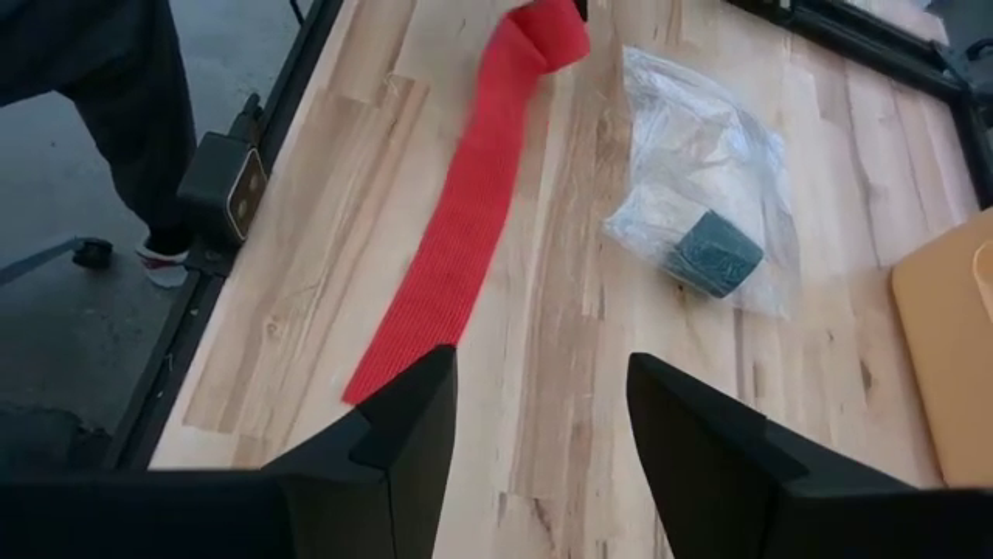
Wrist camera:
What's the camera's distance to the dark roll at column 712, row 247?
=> 14.2 inches, roughly.
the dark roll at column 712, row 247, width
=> Something like 2.1 inches.
